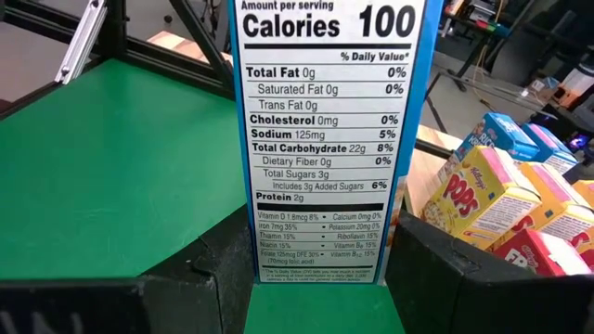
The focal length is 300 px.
- Answer this for the image: pixel 192,277 closer to the camera than pixel 495,208?
[a] No
[b] Yes
- b
- Need depth of pixel 332,30 from the camera.
[a] 9.8 cm
[b] 3.7 cm
[c] 6.0 cm
- c
- How far off is pixel 445,300 from whoever took this picture?
[a] 10.6 cm
[b] 6.4 cm
- b
- Q: distance between pixel 192,277 and pixel 445,300?
[a] 8.7 cm
[b] 5.3 cm
[c] 3.2 cm
- b
- How far does pixel 258,30 lie from the point of view of this shot?
[a] 3.9 cm
[b] 6.0 cm
- b
- How far into the scene is pixel 543,143, counting from the camera?
[a] 39.1 cm
[b] 77.0 cm
[c] 151.5 cm
- a
- Estimate depth: pixel 169,177.
[a] 36.9 cm
[b] 16.5 cm
[c] 24.7 cm
[d] 55.2 cm
- a
- distance pixel 258,30 and pixel 169,177
[a] 132.6 cm
[b] 67.6 cm
[c] 34.5 cm
[d] 260.0 cm
- c
